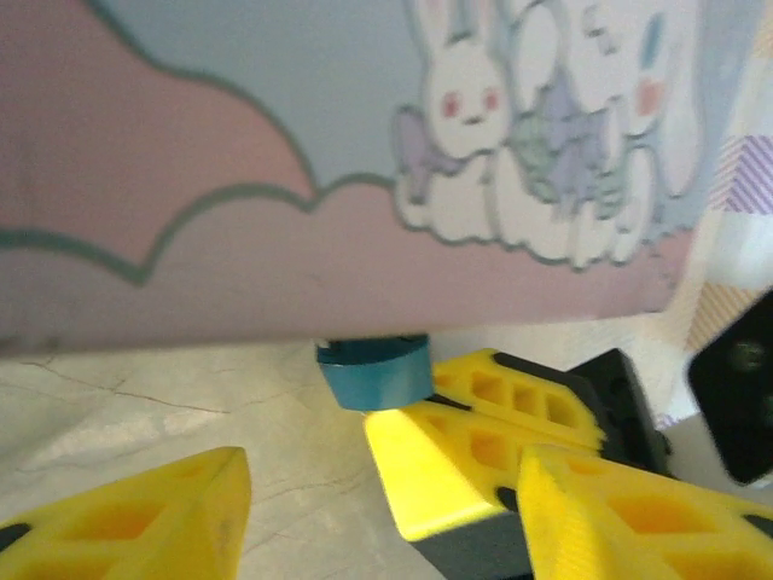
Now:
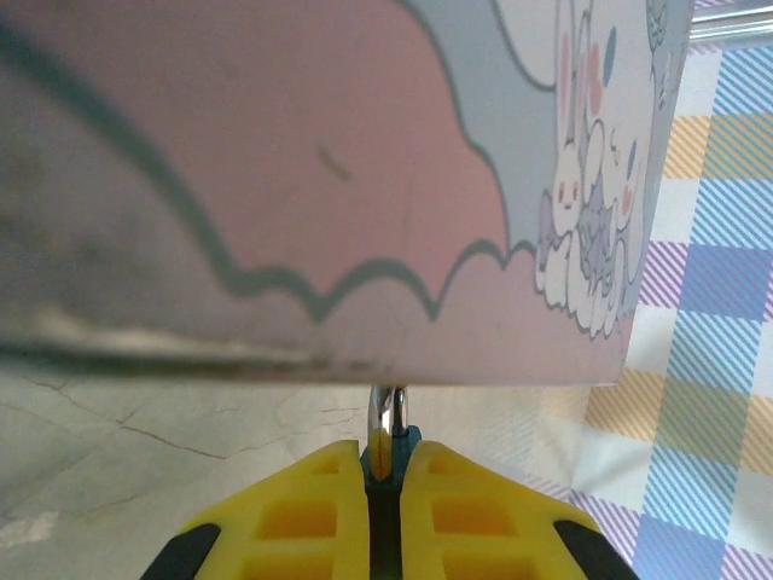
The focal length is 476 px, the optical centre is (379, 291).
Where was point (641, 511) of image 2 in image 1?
hidden
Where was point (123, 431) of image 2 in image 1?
[117, 396]
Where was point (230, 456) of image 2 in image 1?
[235, 409]
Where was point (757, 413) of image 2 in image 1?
out of view
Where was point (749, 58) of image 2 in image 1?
out of view
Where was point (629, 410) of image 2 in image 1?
hidden
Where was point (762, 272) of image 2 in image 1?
out of view
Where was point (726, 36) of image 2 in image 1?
out of view
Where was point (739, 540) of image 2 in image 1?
out of view
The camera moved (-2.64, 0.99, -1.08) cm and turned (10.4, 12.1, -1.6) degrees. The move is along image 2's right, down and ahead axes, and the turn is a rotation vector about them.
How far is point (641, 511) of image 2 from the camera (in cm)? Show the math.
Match in image 1: hidden, so can't triangulate
Estimated depth: about 59.2 cm
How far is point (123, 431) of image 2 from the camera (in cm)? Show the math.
Match in image 1: (117, 396)
Lens distortion: small
Without the rotation = (117, 396) rotated by (-10.4, -12.1, 1.6) degrees = (-63, 507)
Shift in x = -63 - 123 = -186 px
Pixels from centre = -63 - 379 = -442 px
Depth = (focal length * move right - pixels from centre * move ahead) / shift = (476 * (-2.64) - (-442) * (-1.08)) / (-186) = (-1256.64 - 477.36) / (-186) = -1734 / (-186) = 9.3 cm
